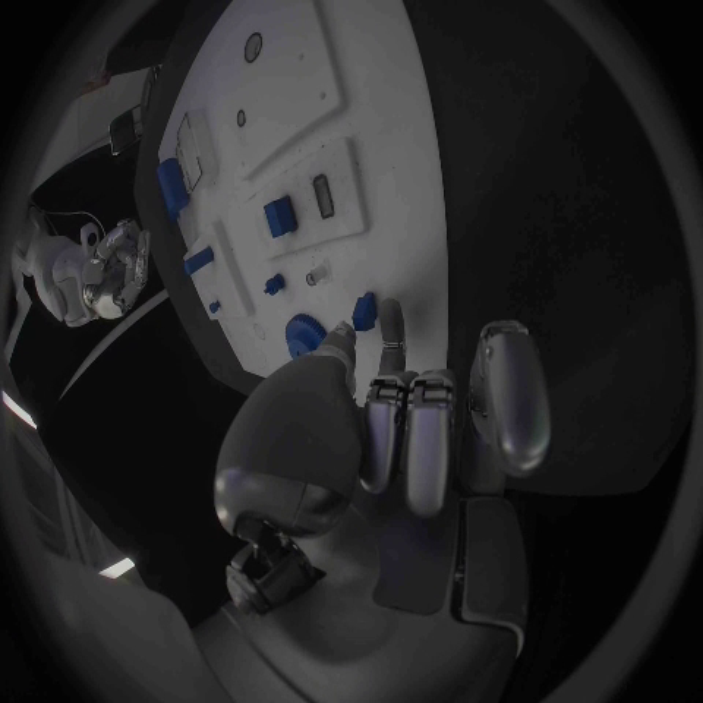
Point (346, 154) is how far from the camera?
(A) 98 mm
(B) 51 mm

(A) 98 mm

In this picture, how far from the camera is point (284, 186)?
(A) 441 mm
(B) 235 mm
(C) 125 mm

(C) 125 mm

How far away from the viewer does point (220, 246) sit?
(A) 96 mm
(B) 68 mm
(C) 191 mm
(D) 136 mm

(C) 191 mm

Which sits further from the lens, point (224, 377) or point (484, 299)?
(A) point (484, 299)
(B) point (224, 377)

(B) point (224, 377)

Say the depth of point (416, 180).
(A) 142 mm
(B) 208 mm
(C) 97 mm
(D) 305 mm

(C) 97 mm

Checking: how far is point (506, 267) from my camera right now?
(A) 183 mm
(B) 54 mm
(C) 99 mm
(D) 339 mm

(C) 99 mm

